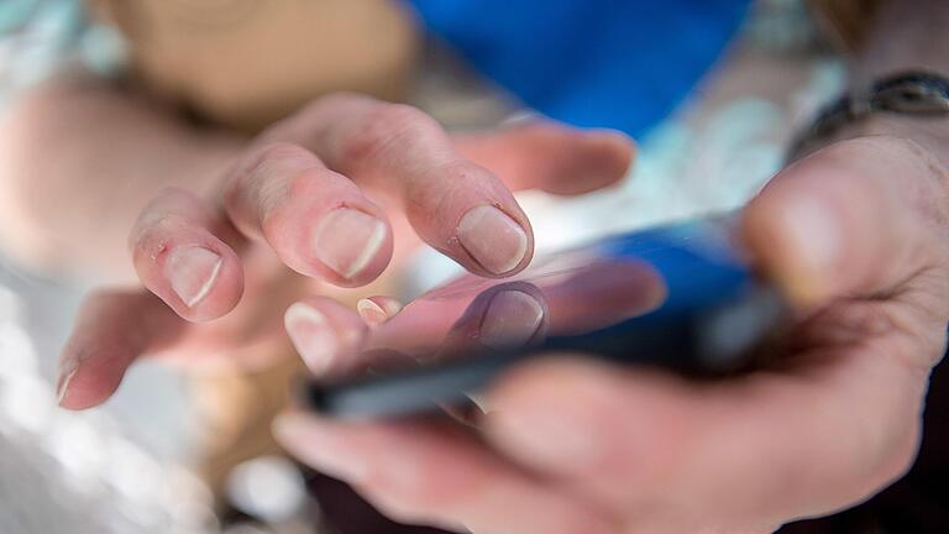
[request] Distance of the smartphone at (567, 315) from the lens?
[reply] ~30.6 centimetres
